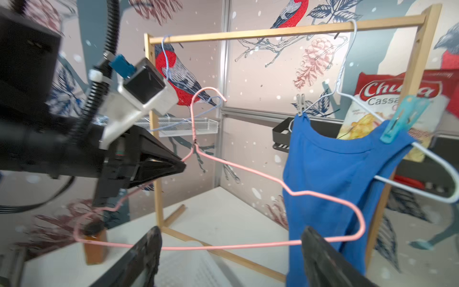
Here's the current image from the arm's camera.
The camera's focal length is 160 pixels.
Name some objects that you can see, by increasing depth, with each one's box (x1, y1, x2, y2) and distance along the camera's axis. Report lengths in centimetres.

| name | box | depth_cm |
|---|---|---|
| teal plastic clothespin | [380, 95, 430, 144] | 18.5 |
| blue tank top | [283, 116, 415, 287] | 25.7 |
| white plastic basket | [154, 241, 231, 287] | 40.3 |
| orange bottle | [82, 219, 108, 265] | 44.2 |
| white wire shelf basket | [135, 117, 219, 137] | 69.1 |

